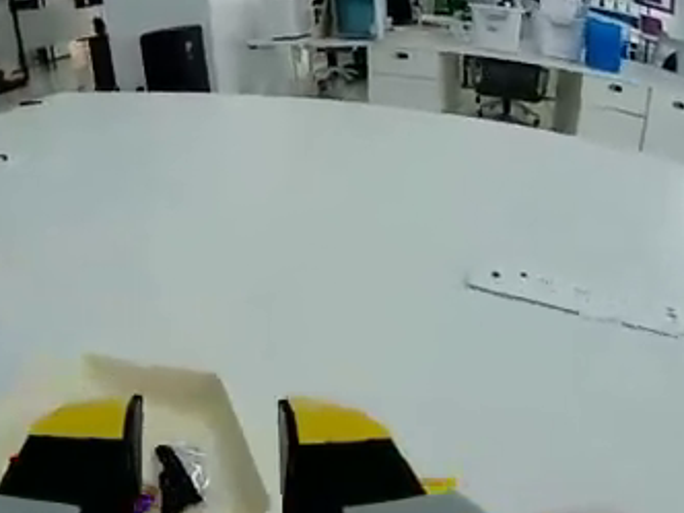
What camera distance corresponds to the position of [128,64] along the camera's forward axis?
2736mm

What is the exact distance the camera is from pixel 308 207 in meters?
0.56

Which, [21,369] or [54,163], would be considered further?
[54,163]

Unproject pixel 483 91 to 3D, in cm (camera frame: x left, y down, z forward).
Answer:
(-110.2, -114.1, 293.7)

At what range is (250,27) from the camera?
2.70 metres

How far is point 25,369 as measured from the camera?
0.29 meters

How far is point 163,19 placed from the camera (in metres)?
2.44

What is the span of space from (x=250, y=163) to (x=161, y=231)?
0.23 metres

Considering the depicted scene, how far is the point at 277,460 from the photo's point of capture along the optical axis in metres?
0.27

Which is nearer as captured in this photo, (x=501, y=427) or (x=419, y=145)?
(x=501, y=427)

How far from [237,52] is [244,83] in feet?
0.76

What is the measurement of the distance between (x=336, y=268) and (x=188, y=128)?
1.932ft

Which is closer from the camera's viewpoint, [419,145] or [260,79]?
[419,145]

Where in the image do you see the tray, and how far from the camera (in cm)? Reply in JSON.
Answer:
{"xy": [174, 394], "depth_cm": 28.2}

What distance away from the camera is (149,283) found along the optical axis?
0.41m

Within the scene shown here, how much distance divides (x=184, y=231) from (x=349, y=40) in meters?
2.04

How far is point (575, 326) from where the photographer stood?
1.231 feet

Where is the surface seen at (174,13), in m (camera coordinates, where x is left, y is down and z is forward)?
(1.031, -1.614, 2.388)
